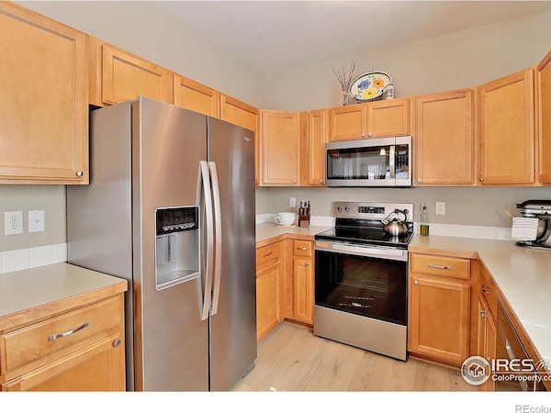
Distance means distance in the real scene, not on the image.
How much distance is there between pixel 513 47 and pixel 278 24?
190cm

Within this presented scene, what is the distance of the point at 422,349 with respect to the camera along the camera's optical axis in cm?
212

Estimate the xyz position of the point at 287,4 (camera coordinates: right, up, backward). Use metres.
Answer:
(0.09, 1.51, -2.14)

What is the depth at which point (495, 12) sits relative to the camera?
2201mm

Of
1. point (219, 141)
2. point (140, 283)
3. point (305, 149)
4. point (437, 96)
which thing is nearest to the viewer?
point (140, 283)

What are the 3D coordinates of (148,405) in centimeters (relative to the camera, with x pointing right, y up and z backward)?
(-32, -50, -73)

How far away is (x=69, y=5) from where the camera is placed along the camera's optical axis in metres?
1.71

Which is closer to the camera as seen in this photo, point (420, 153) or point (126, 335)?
point (126, 335)

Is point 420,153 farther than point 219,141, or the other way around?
point 420,153

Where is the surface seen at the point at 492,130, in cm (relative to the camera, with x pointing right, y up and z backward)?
(154, 54, -201)

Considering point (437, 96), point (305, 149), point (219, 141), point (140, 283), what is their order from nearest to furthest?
point (140, 283)
point (219, 141)
point (437, 96)
point (305, 149)

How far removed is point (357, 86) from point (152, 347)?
2.65 m

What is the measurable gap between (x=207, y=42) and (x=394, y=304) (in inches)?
110

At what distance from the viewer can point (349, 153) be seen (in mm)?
2597

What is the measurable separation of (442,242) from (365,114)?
1.25 metres

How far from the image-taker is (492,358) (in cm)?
140

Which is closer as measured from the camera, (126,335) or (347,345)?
(126,335)

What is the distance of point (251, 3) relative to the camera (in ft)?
7.00

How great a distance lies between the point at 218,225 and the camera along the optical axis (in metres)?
1.66

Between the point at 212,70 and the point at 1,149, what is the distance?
6.40 ft

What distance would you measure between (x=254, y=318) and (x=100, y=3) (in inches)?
91.8

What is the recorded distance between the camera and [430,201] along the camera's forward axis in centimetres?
261

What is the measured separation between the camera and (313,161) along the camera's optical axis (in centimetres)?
283
